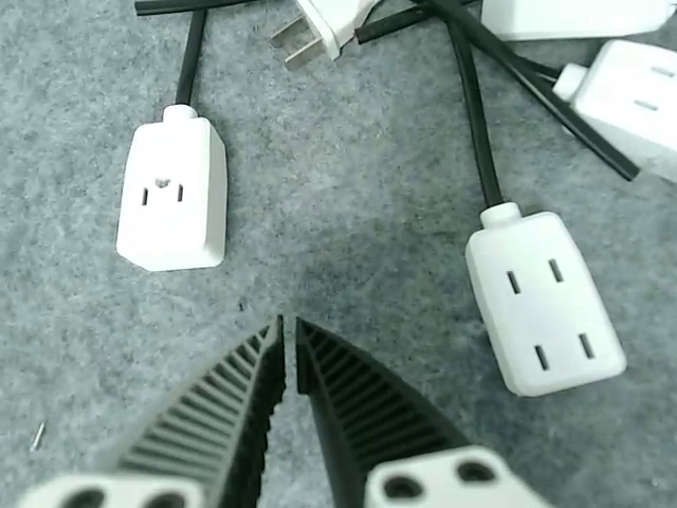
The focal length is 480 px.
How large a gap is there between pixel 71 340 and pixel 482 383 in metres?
0.143

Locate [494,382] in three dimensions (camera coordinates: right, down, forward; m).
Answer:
(0.049, 0.040, 0.150)

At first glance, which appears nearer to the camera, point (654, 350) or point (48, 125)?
point (654, 350)

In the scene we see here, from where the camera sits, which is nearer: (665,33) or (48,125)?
(665,33)

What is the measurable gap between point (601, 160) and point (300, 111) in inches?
4.08

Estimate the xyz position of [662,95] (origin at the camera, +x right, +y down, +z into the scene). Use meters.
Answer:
(0.095, -0.047, 0.139)

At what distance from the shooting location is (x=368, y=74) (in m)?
0.174

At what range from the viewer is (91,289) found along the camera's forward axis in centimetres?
17.4

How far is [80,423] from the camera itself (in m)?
0.166

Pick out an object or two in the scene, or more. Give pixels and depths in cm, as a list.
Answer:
- double socket (545, 302): 13.3 cm
- single socket (170, 195): 15.2 cm

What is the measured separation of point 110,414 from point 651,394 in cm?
17.4

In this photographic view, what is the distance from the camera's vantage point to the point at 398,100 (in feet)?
0.559

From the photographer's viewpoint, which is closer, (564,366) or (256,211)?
(564,366)

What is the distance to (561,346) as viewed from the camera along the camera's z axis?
129mm

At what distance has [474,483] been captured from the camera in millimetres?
73

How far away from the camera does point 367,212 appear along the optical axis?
0.541ft

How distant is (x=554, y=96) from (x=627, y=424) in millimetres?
101

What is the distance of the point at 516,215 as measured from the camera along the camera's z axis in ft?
0.487
